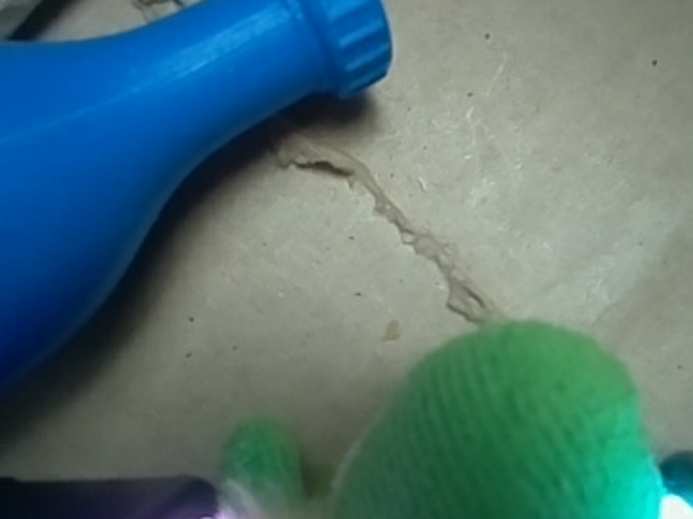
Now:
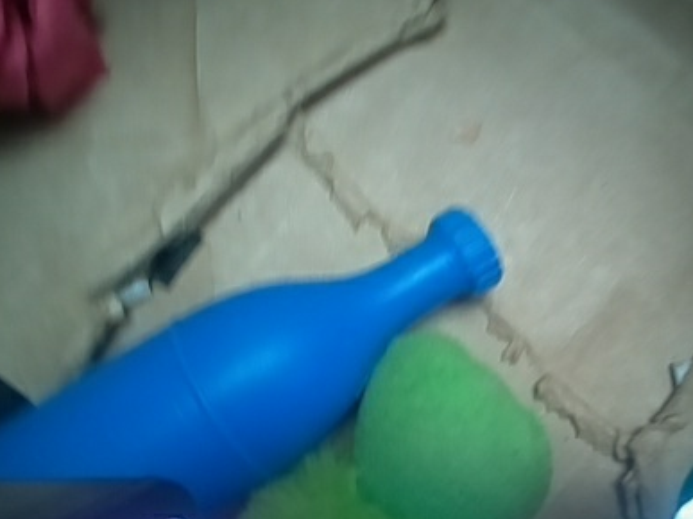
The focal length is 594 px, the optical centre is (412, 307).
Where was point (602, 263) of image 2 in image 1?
[651, 195]
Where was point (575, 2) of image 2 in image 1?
out of view
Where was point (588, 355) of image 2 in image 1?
[622, 353]
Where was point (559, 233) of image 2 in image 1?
[578, 140]
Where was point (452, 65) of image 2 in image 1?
out of view
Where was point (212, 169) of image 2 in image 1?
out of view
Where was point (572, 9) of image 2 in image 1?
out of view
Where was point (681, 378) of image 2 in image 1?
out of view
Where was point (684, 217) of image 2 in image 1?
out of view
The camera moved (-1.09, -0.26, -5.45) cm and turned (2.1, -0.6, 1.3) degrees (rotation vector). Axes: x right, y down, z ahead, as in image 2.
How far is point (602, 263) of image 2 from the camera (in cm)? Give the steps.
Same point in image 1: (651, 195)
Lens distortion: small
With the camera's turn undone = (651, 195) rotated by (-2.1, 0.6, -1.3) degrees = (654, 212)
Disparity in x = 654 - 602 = 52 px
Pixels from centre = 654 - 412 = 242 px
Depth = (focal length * move right - pixels from centre * move ahead) / disparity = (594 * (-1.09) - 242 * (-5.45)) / 52 = (-647.46 - (-1318.9)) / 52 = 671.44 / 52 = 12.9 cm
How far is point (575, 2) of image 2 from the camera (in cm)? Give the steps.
Same point in image 1: out of view, so can't triangulate
Depth ~ 13.0 cm
